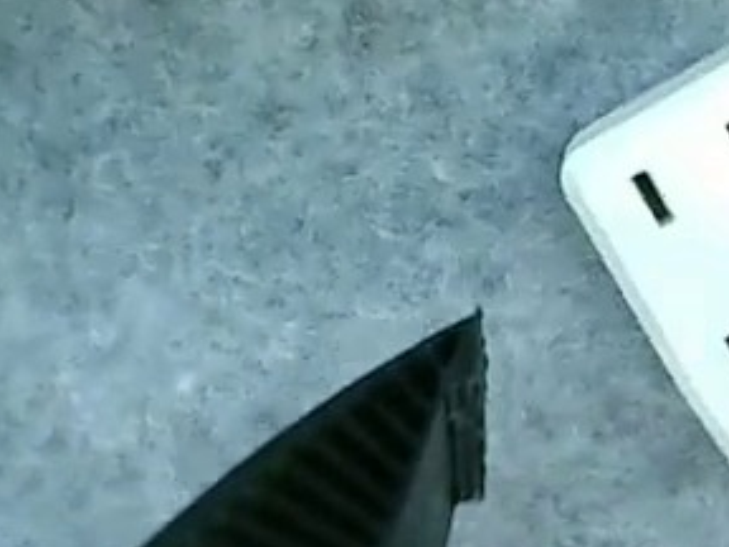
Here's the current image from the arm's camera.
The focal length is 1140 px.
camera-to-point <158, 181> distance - 0.157 meters.
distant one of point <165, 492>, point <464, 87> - Point <165, 492>.
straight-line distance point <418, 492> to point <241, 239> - 0.057 meters.
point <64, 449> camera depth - 0.172 meters.
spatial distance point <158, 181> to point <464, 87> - 0.043 meters.
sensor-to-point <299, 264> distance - 0.157 meters.
